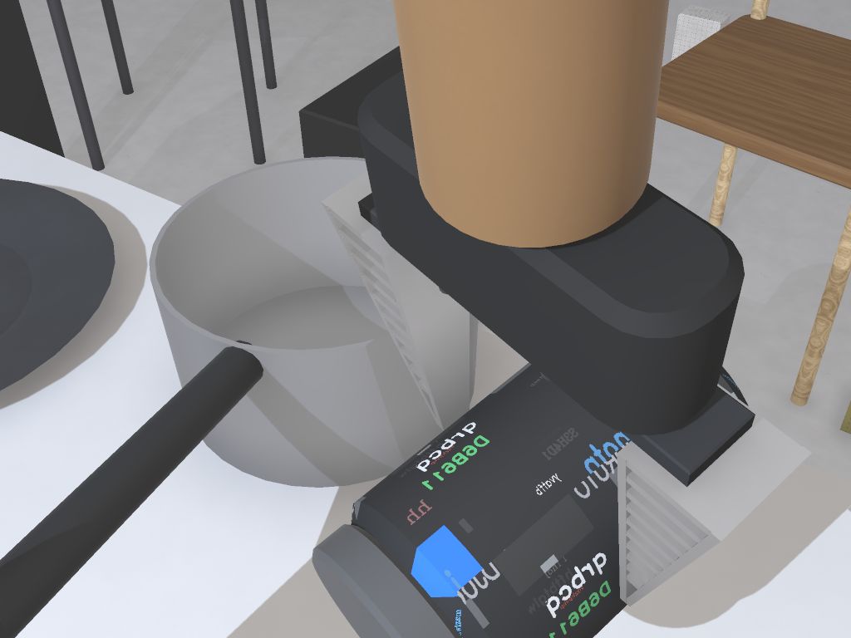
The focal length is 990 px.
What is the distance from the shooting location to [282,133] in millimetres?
2437

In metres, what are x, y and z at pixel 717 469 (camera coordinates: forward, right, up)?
(0.202, 0.060, -0.031)

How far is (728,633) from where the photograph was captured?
17.24 inches

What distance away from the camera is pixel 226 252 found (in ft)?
1.889

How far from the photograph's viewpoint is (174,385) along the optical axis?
565 millimetres

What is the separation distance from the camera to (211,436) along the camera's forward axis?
515 mm

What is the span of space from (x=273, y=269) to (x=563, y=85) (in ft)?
1.543

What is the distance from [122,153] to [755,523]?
7.064ft

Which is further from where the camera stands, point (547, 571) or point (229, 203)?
point (229, 203)

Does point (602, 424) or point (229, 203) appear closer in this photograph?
point (602, 424)

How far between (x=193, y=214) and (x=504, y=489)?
0.322 metres

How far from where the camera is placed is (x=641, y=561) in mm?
243

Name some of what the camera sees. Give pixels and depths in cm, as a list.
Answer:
- pot [296,403]: 46.4 cm

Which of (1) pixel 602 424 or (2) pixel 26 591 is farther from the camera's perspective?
(2) pixel 26 591

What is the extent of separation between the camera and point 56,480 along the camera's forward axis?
51.2 cm

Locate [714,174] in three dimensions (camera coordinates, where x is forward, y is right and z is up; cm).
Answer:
(225.7, 66.1, 33.0)

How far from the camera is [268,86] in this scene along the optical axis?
102.91 inches

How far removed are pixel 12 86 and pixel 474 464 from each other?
2.020 m
